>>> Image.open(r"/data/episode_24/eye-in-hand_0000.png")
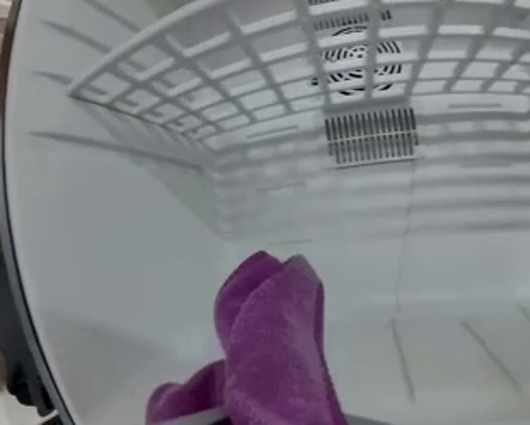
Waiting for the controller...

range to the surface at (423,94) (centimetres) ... 21
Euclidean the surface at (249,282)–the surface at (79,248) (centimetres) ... 11
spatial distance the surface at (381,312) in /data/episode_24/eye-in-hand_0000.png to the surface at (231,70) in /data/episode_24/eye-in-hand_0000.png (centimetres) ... 23
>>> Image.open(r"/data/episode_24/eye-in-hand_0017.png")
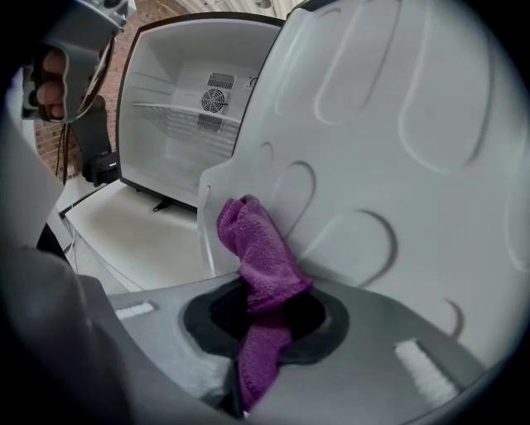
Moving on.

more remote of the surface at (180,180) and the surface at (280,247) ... surface at (180,180)
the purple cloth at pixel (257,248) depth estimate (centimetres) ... 9
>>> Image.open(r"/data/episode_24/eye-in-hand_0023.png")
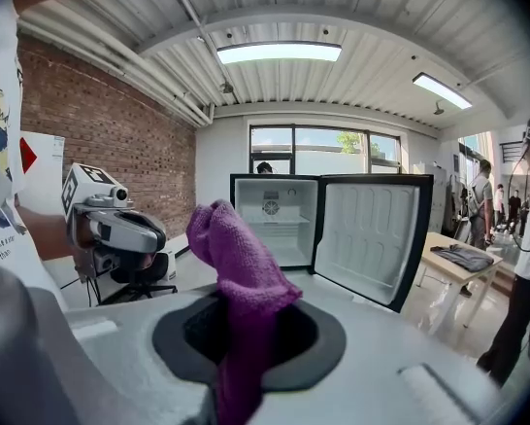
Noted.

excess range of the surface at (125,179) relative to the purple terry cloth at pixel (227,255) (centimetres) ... 111
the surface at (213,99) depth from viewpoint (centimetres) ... 224
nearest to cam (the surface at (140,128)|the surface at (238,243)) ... surface at (238,243)
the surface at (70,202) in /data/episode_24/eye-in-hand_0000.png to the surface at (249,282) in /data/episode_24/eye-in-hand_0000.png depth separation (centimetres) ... 3
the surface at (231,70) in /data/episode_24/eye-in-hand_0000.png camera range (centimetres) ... 16
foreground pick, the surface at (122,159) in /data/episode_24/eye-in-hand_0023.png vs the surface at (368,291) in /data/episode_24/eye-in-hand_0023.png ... surface at (368,291) in /data/episode_24/eye-in-hand_0023.png
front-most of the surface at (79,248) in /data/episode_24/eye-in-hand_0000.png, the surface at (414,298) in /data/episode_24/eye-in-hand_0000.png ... surface at (79,248) in /data/episode_24/eye-in-hand_0000.png
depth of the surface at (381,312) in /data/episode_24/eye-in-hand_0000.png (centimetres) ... 22
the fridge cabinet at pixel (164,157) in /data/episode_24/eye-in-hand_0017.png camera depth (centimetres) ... 39
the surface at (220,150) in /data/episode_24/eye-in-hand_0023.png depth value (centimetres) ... 274
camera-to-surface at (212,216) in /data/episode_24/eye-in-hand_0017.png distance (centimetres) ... 17
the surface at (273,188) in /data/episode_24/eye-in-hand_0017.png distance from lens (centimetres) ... 11
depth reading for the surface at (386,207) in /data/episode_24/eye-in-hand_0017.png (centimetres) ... 4
